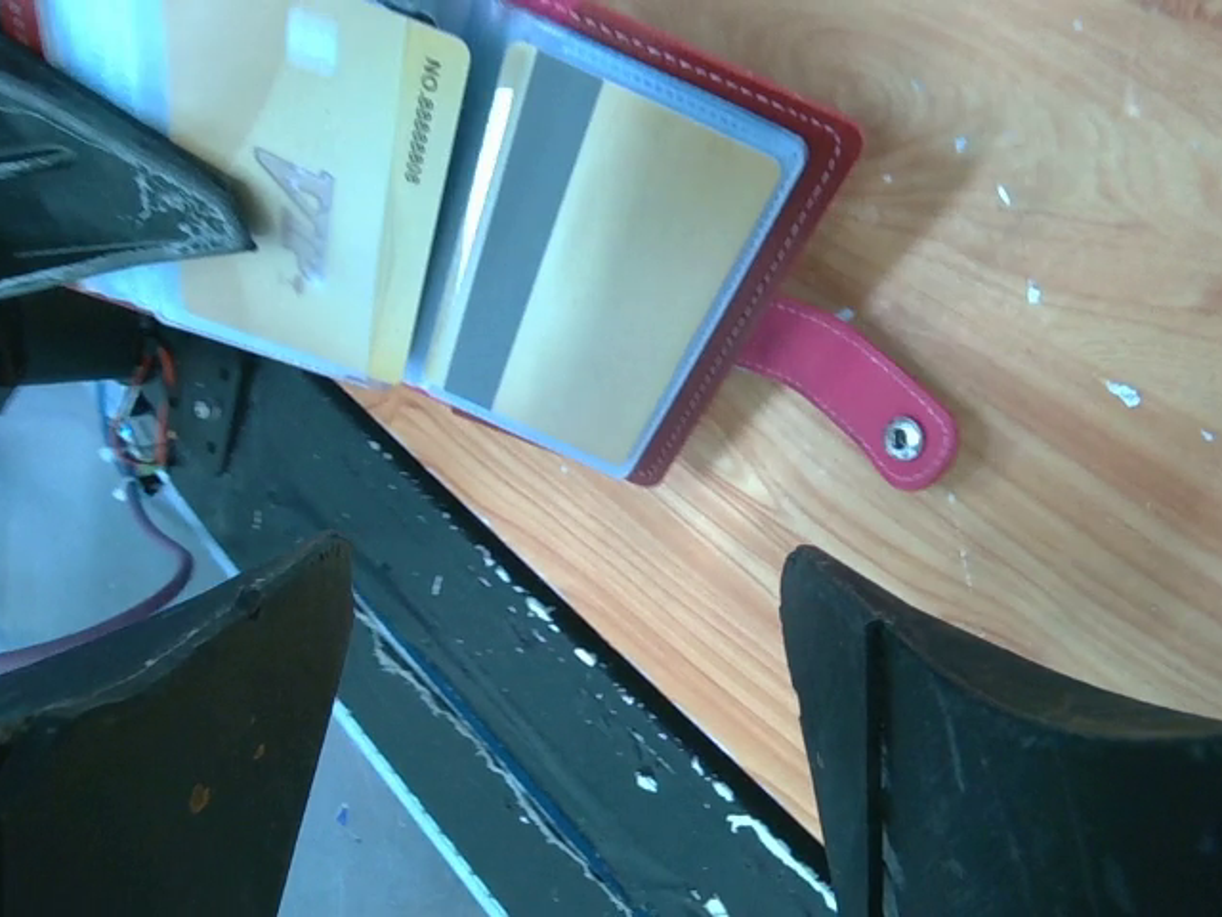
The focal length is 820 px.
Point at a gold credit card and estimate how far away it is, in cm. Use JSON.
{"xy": [316, 85], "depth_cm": 14.9}
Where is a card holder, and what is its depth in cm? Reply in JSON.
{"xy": [642, 170], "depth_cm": 15.4}
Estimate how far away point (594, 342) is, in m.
0.179
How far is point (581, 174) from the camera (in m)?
0.156
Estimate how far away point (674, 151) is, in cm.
15.1
